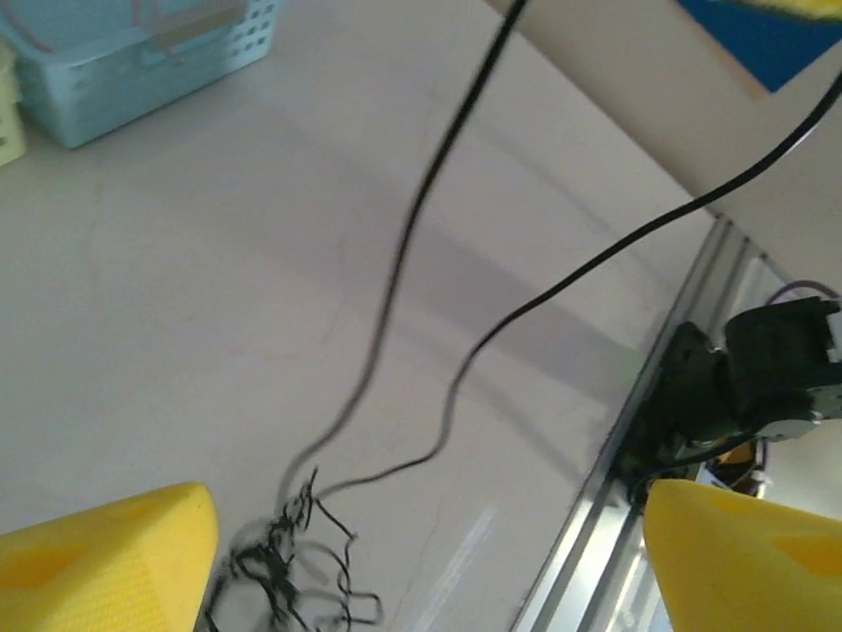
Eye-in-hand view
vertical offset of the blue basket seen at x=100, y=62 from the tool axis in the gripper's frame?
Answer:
Up 7.5 cm.
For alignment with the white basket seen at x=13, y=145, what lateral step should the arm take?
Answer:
Left 25.5 cm.
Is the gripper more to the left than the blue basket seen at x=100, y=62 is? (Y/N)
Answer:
N.
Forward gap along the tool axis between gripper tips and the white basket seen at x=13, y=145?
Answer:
25.9 cm.
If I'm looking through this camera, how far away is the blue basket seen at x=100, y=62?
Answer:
30.1 cm.
